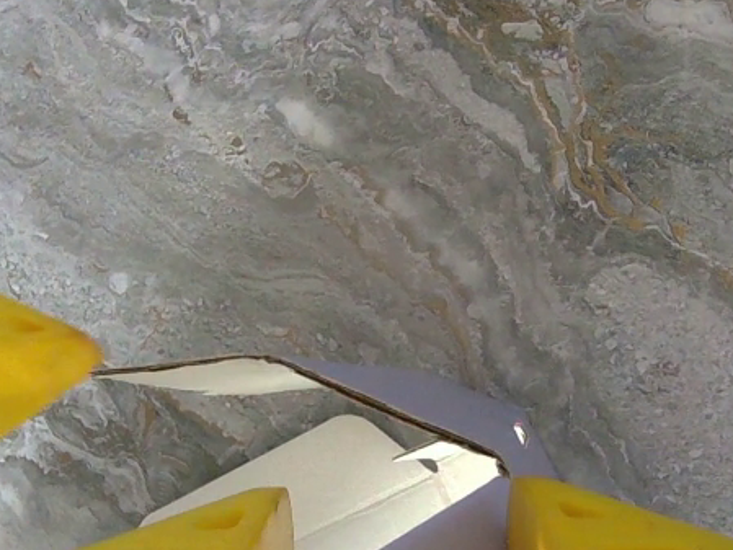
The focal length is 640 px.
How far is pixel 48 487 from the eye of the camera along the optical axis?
300 millimetres

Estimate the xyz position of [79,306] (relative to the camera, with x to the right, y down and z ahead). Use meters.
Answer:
(-0.135, 0.015, 0.306)

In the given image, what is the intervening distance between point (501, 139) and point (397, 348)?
92 mm

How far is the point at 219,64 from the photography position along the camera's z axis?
0.29 m

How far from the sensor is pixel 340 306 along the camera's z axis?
262 mm

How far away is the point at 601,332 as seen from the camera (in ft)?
0.75

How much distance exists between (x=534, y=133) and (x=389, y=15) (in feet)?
0.27

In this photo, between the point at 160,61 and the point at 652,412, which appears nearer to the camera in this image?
the point at 652,412

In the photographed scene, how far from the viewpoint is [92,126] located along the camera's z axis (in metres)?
0.32

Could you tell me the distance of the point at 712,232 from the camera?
21.9cm

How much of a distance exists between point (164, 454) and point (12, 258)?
0.13 m

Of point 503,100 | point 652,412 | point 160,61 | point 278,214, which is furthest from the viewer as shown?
point 160,61

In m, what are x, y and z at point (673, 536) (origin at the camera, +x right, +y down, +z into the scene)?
(0.035, 0.030, 0.071)

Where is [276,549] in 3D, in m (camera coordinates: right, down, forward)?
(-0.012, 0.036, 0.085)

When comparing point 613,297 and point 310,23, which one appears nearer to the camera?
point 613,297

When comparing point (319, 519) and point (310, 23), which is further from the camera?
point (310, 23)

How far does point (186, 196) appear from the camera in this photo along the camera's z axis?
29.3 centimetres

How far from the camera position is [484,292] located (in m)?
0.24

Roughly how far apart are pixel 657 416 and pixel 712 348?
31 millimetres

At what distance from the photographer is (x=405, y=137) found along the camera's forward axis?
26.1cm

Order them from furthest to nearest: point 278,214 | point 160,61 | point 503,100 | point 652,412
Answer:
point 160,61, point 278,214, point 503,100, point 652,412

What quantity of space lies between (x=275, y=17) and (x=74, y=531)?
0.25 meters

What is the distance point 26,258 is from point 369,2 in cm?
20.6
